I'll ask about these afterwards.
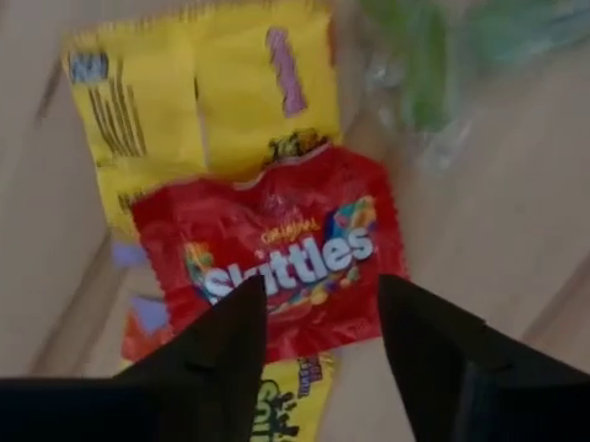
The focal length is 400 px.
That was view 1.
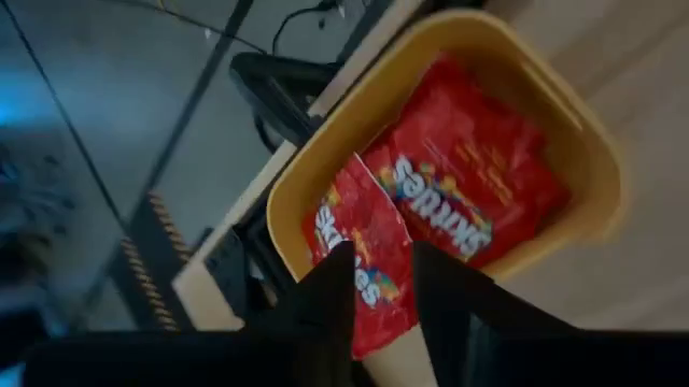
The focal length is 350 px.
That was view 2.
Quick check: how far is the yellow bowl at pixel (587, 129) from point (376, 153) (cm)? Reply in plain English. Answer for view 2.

Straight-line distance, the yellow bowl at pixel (587, 129) to point (376, 153): 8.4 cm.

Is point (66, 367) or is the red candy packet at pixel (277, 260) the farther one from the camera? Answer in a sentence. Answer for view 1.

Given point (66, 367) and the red candy packet at pixel (277, 260), the farther one from the lens is point (66, 367).

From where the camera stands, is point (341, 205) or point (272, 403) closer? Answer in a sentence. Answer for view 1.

Comparing how far point (341, 205) and point (272, 403) are from the camera, the nearer is point (341, 205).

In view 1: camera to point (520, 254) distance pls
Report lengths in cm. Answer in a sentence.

The estimated depth of point (520, 254) from the camera is 13.9 cm.

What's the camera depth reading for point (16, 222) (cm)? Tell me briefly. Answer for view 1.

The distance between the lens and point (16, 222) is 13.5 cm.

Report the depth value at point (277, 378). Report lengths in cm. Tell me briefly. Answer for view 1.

In camera coordinates, point (277, 378) has a depth of 14.3 cm.

